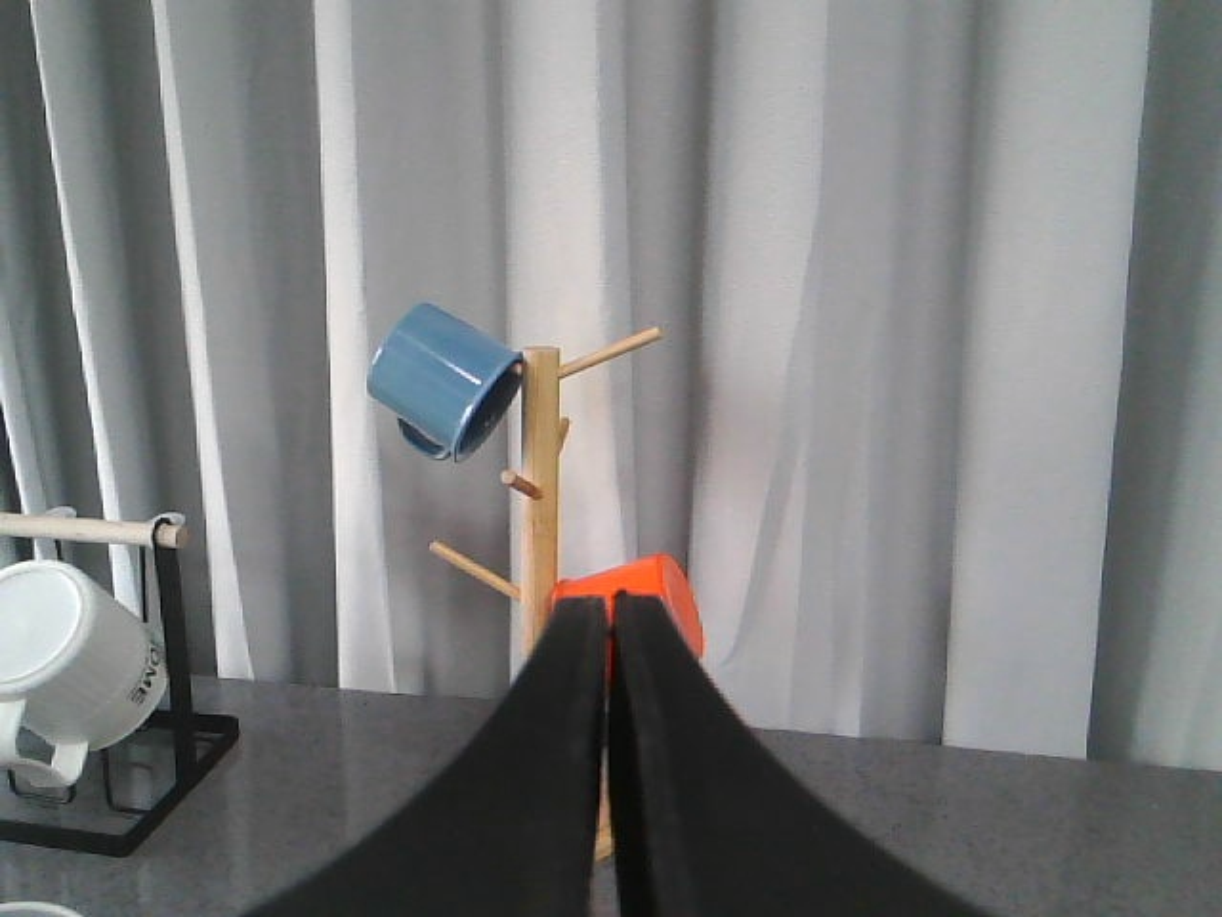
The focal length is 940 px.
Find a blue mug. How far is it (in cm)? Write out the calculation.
Position in the image: (447, 377)
Opposite edges: (379, 351), (499, 418)
Size in the image = √((499 − 379)² + (418 − 351)²) = 137 px
Physical size ≈ 8.1 cm
Distance from the camera = focal length × physical size / size in the image = 940 × 8.1 / 137 = 55.6 cm
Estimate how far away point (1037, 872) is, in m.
0.550
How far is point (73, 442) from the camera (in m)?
0.757
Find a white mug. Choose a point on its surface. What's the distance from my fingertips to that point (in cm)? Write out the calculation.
Where the fingertips would meet: pixel (628, 694), depth ≈ 11.7 cm
White mug: pixel (83, 663), depth ≈ 51.8 cm
Forward = object depth − fingertip depth = 51.8 − 11.7 = 40.1 cm
Right of the fingertips ≈ -28.8 cm
Down from the fingertips ≈ 9.2 cm
Straight-line distance = √(forward² + right² + down²) = √(40.1² + (-28.8)² + 9.2²) = 50.2 cm
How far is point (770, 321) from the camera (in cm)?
61.5
